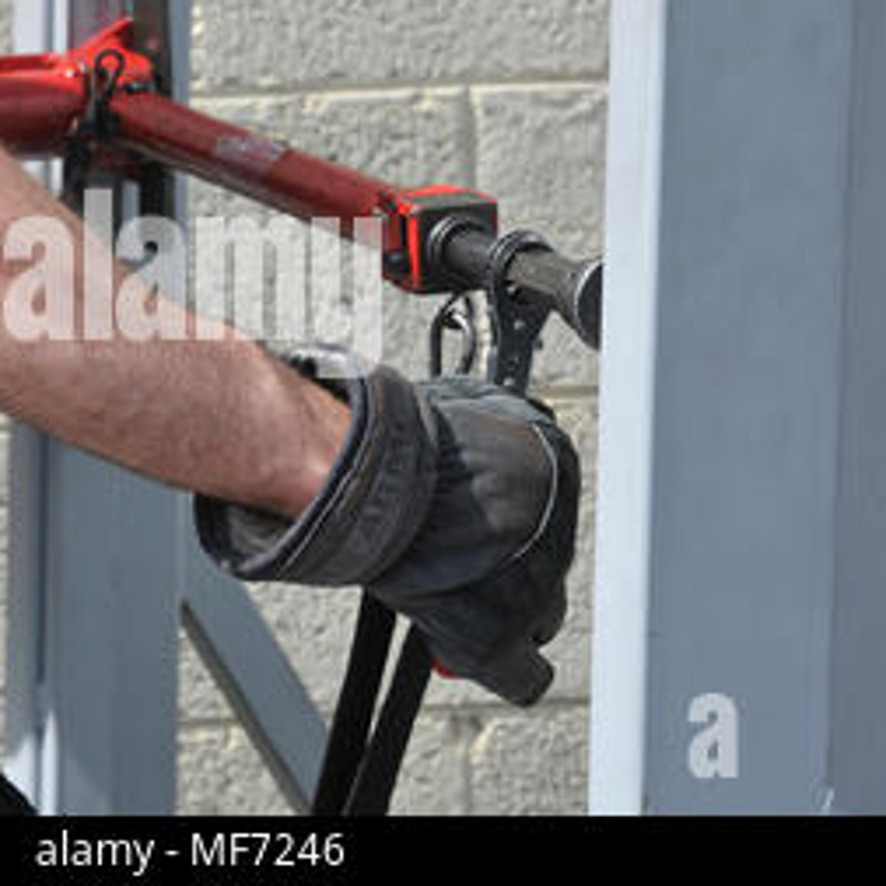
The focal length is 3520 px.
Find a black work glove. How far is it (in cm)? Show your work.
Pixel: (432, 520)
Endpoints: (197, 499), (562, 583)
Apparent size = √((562 − 197)² + (583 − 499)²) = 375 px
True size ≈ 14.3 cm
Depth = focal length × true size / apparent size = 3520 × 14.3 / 375 = 134.2 cm
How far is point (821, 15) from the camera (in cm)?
113.6
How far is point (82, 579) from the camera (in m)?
1.866
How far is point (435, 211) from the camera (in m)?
1.640
